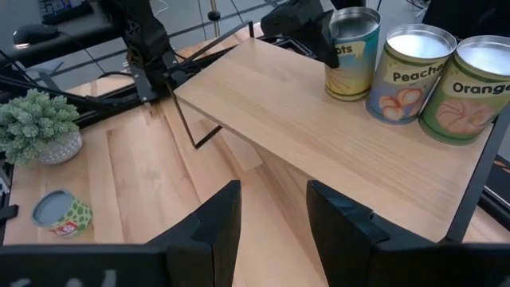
### Looking down the gripper's axis, how far ahead of the tips is the peach can seen at column 406, row 73?
18.7 cm

### How big is the sideways gap from the hand to the peach can seen at column 406, row 73, and which way?
15.2 cm right

### How much should the hand move in the plane at right angles to the fingers to point right at the orange can seen at column 471, row 90?
20.0 cm right and 1.8 cm up

### What left/right and up/down correction puts the yellow-sided can seen at column 351, row 54 dead ahead of the jaws?
10.5 cm right and 4.8 cm up

